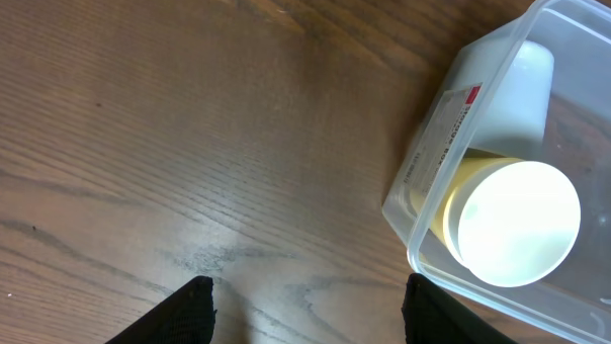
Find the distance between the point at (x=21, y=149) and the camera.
roughly 26.3 cm

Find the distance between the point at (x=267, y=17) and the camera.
roughly 26.3 cm

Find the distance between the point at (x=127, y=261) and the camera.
roughly 28.6 cm

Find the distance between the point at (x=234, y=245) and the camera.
roughly 29.2 cm

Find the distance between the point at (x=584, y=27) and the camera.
roughly 20.4 cm

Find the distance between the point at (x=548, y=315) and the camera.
roughly 33.2 cm

